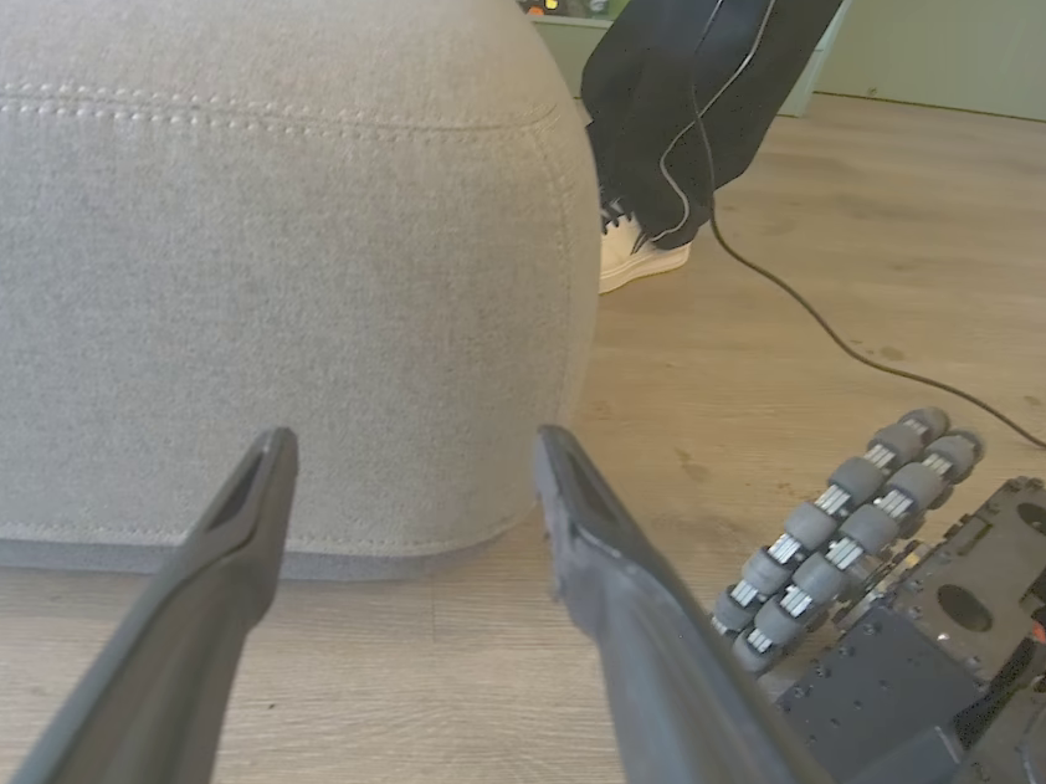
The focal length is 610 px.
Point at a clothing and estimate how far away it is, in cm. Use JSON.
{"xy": [687, 37], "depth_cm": 64.6}
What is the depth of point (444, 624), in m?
0.436
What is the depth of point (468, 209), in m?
0.235
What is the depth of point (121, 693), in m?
0.066
